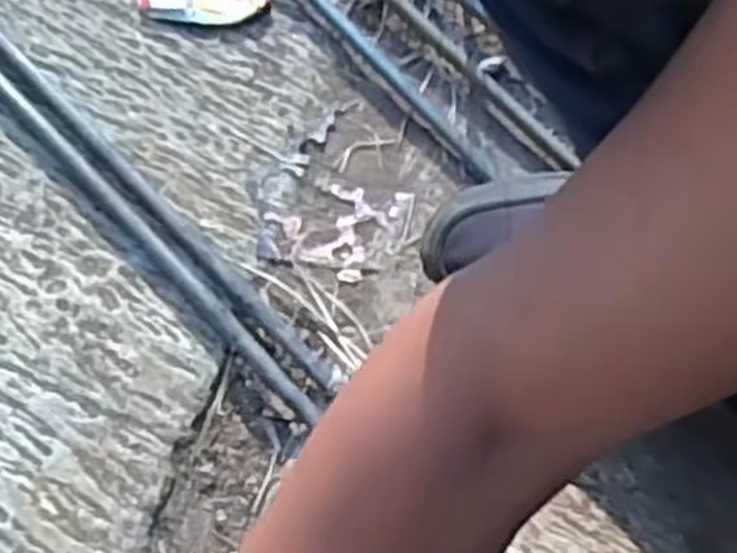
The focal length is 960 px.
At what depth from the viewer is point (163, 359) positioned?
0.566 metres

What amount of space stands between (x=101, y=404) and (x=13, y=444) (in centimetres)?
5.3

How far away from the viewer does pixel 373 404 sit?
322 mm

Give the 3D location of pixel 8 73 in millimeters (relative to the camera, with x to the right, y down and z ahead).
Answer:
(-245, -138, 636)

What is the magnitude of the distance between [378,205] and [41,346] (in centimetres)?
22.7

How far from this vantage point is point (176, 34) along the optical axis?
0.662m

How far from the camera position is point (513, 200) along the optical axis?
57.1 cm

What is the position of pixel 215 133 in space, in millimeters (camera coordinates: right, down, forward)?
(-103, -96, 634)

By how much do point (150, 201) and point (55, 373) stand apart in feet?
0.404

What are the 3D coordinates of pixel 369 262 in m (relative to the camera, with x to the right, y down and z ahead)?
(0.000, -0.009, 0.605)

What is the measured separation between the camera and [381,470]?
1.042ft

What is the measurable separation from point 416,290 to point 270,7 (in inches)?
9.27

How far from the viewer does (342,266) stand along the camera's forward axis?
60.4cm

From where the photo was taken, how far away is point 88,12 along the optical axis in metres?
0.666

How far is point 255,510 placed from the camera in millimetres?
552

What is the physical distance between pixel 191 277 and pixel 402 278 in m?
0.132

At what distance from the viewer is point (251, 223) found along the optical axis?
0.608 metres
